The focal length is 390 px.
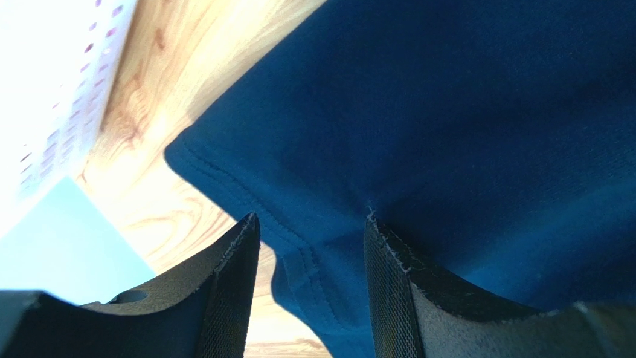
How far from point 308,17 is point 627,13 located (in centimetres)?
8.5

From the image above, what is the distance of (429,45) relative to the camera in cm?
11.2

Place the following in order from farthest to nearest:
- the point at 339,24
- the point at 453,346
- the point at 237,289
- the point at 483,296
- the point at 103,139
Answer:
the point at 103,139 > the point at 339,24 > the point at 237,289 > the point at 483,296 > the point at 453,346

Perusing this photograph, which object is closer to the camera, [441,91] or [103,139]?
[441,91]

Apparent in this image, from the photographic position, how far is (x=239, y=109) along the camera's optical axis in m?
0.158

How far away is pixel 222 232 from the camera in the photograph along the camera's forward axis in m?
0.226

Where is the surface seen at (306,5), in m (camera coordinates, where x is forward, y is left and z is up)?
(0.129, 0.004, 0.058)

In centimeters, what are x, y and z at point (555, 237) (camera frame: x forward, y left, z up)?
(12.6, -7.6, -1.9)

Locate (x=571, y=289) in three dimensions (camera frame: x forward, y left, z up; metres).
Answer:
(0.133, -0.086, -0.038)

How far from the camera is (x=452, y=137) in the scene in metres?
0.124

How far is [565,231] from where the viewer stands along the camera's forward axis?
123mm

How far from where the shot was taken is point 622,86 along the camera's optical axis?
0.320 ft

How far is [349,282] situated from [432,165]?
0.262 feet

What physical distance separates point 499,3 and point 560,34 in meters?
0.017

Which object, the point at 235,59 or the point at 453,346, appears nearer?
the point at 453,346

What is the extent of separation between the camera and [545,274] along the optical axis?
13.5 cm

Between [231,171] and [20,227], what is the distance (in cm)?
25.6

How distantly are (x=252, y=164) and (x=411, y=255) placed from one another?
8.9 centimetres

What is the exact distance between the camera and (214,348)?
7.9 centimetres

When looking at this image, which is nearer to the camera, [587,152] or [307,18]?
[587,152]

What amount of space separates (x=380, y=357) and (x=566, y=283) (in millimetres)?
74

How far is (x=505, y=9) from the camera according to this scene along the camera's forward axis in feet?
0.328

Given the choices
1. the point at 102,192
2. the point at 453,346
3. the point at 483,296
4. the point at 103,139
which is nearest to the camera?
the point at 453,346
